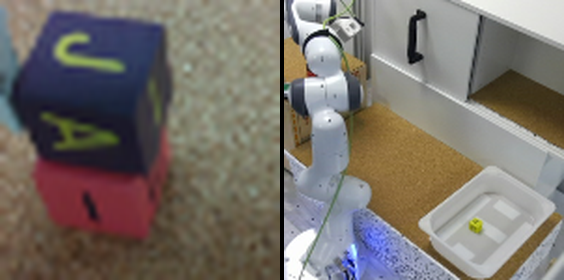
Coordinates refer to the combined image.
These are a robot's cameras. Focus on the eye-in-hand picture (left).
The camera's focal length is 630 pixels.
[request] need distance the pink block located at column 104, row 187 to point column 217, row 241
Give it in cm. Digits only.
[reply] 4
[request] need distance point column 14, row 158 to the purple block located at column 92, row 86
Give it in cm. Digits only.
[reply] 9
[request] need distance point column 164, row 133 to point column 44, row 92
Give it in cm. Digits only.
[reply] 5
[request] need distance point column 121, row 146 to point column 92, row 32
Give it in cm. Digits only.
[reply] 3
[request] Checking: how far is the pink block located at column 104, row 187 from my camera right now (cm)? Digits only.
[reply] 20
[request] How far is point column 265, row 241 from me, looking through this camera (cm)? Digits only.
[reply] 21
